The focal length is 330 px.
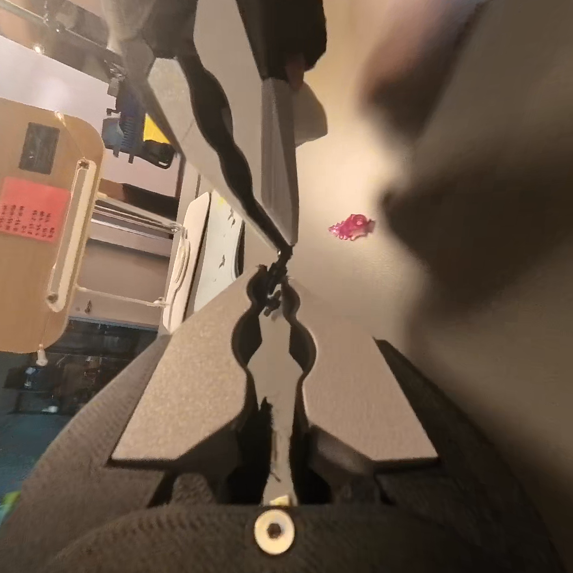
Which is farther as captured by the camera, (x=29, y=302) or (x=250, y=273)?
(x=29, y=302)

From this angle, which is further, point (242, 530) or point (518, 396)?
point (518, 396)

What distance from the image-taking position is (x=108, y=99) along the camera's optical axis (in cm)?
489.0

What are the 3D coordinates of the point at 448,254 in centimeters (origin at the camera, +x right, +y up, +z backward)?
(6.2, 1.1, -12.9)

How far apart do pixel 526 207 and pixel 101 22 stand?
621.9cm

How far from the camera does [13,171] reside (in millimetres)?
454

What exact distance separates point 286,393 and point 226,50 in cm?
17.2

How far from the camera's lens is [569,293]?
9.3cm

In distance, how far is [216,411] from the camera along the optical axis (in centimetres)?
7.1

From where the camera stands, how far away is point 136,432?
0.217 ft

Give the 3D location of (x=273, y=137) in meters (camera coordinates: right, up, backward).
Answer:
(-0.005, 0.058, -0.135)

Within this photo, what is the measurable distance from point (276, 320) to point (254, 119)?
5.32 inches

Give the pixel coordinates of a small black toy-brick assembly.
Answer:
(275, 277)

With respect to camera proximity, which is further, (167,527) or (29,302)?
(29,302)

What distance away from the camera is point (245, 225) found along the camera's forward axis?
33.6 cm

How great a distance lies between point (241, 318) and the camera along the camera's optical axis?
0.102 m

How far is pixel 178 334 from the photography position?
95mm

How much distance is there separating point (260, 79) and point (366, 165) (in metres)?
0.080
